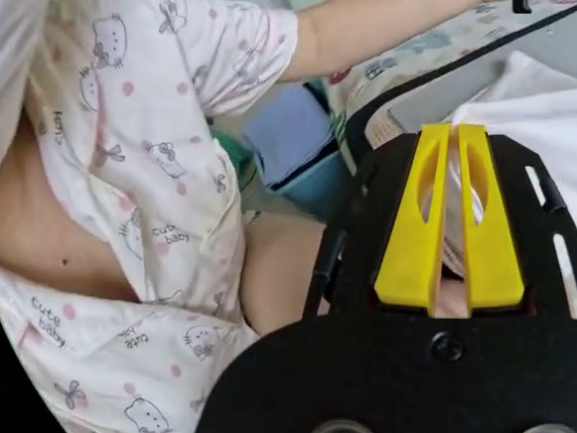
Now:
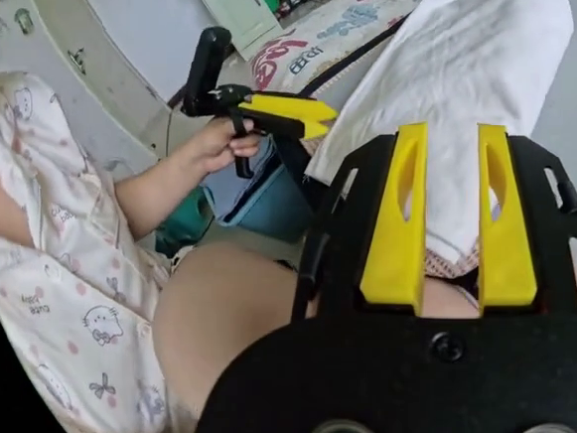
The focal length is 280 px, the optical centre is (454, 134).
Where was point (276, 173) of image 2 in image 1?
[330, 157]
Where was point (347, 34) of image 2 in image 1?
[421, 53]
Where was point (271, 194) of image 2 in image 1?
[321, 176]
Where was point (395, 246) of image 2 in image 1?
moved
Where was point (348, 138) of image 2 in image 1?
hidden
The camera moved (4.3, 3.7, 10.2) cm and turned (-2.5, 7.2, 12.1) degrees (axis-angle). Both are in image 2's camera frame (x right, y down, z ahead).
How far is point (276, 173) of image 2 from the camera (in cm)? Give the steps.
In image 1: (330, 157)
Lens distortion: too large to triangulate
Estimated depth ≈ 89.5 cm
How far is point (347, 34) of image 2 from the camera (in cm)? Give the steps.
In image 1: (421, 53)
Lens distortion: too large to triangulate
Estimated depth ≈ 79.0 cm
